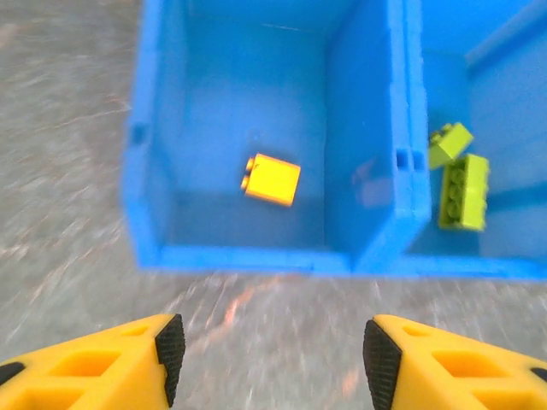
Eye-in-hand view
Prompt: Camera distance of the blue bin @ (249, 257)? No need to be exact.
Response: 22 cm

Prompt: Depth of the divider @ (402, 128) from the viewer? No need to be exact.
Response: 19 cm

Prompt: Is the spot at (36, 222) more remote from the camera than the spot at (146, 173)?
Response: Yes

Prompt: I want to know how far the spot at (506, 374) is from the camera. No need to be exact.
Response: 6 cm

Prompt: I want to know how far the blue bin @ (249, 257) is from the divider @ (402, 128). No need to be exact.
Response: 12 cm

Prompt: Depth-wise, which is further back, the spot at (412, 386) or the spot at (335, 331)?
Response: The spot at (335, 331)

Prompt: How much is the distance from the spot at (14, 83) to the spot at (146, 173)? No need to be exact.
Response: 19 cm

Prompt: Estimate how far from the lens the spot at (451, 300) is. No need to be exact.
Response: 30 cm

